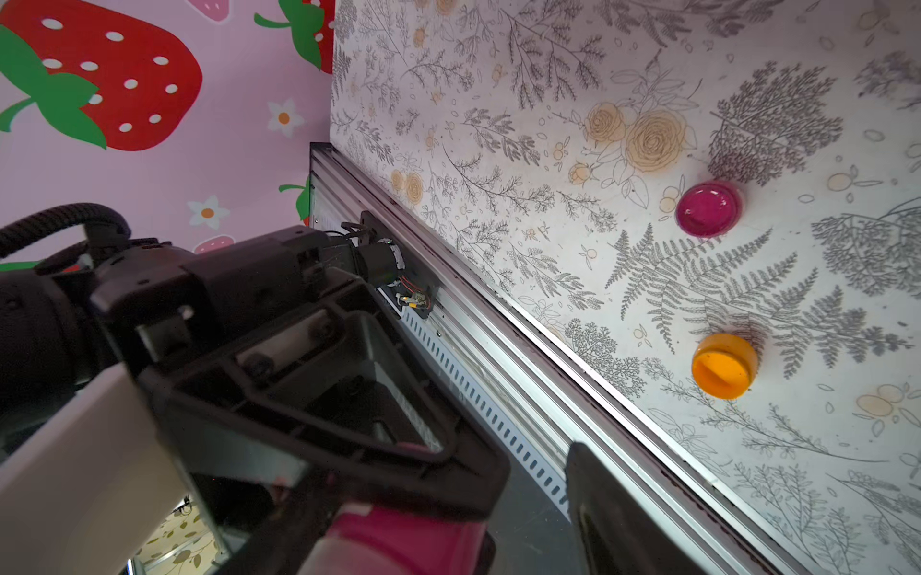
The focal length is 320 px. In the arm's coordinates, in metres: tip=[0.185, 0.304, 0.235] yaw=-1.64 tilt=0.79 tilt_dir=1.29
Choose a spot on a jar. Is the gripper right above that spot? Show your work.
Jar: at (413, 540)
Going straight down, the gripper lands at: (665, 283)
Gap right in the picture ≈ 0.012 m (measured parallel to the ground, though from here the point appears left of the landing spot)
Gap up in the picture ≈ 0.006 m (measured parallel to the ground, though from here the point appears below the landing spot)
Picture right, in the arm's axes = (cos(yaw), sin(yaw)) = (cos(-1.64), sin(-1.64)) = (-0.069, -0.998)
Picture up, in the arm's axes = (-sin(yaw), cos(yaw)) = (0.998, -0.069)
Move = gap right × picture right + gap up × picture up = 0.012 × (-0.069, -0.998) + 0.006 × (0.998, -0.069) = (0.005, -0.012) m
Goal = tip + move = (0.185, 0.304) + (0.005, -0.012) = (0.190, 0.292) m
Distance to move = √(0.005² + (-0.012)²) = 0.013 m
Lined up (within 0.02 m)? 0.013 < 0.02, so yes
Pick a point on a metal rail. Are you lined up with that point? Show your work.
Metal rail: at (524, 349)
Going straight down, the gripper lands at: (665, 283)
Gap right in the picture ≈ -0.126 m
Gap up in the picture ≈ -0.106 m
Picture right, in the arm's axes = (cos(yaw), sin(yaw)) = (cos(-1.64), sin(-1.64)) = (-0.069, -0.998)
Picture up, in the arm's axes = (-sin(yaw), cos(yaw)) = (0.998, -0.069)
Move = gap right × picture right + gap up × picture up = -0.126 × (-0.069, -0.998) + (-0.106) × (0.998, -0.069) = (-0.097, 0.133) m
Goal = tip + move = (0.185, 0.304) + (-0.097, 0.133) = (0.088, 0.437) m
Distance to move = √((-0.097)² + 0.133²) = 0.165 m
Lined up (within 0.02 m)? 0.165 ≥ 0.02, so no
